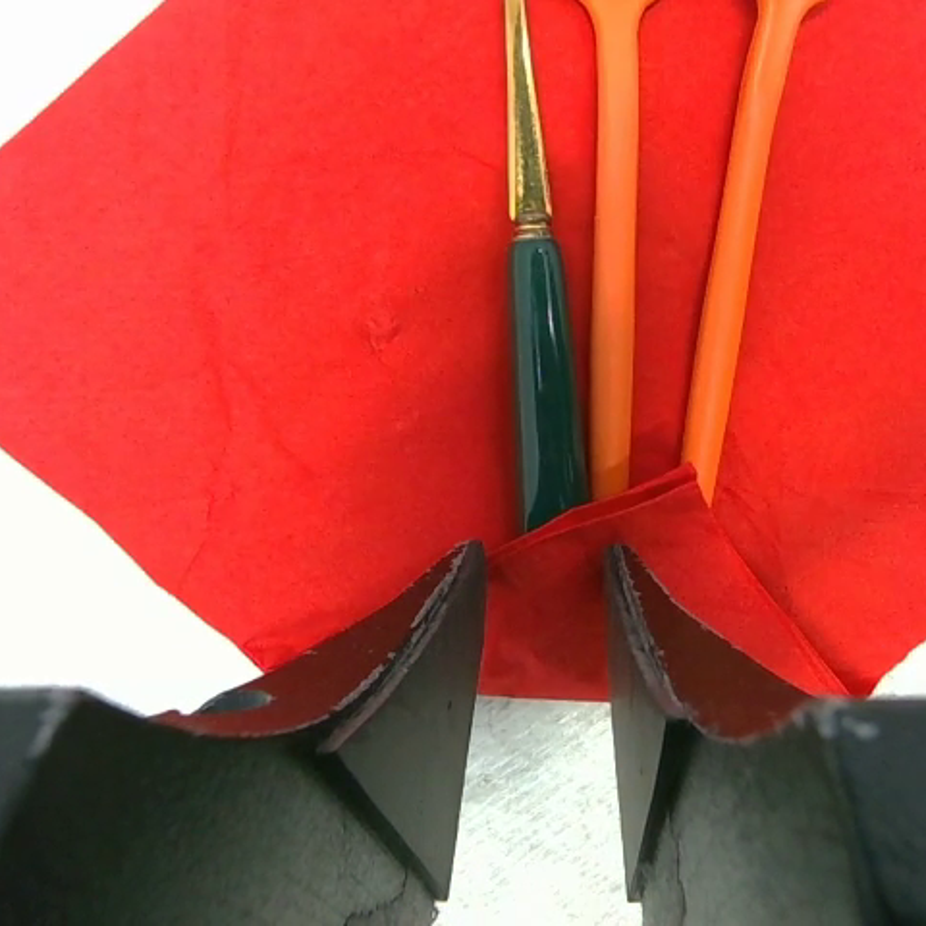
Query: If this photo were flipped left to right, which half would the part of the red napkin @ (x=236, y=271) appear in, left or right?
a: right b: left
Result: a
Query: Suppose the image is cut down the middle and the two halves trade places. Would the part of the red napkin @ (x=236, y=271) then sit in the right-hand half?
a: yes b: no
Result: a
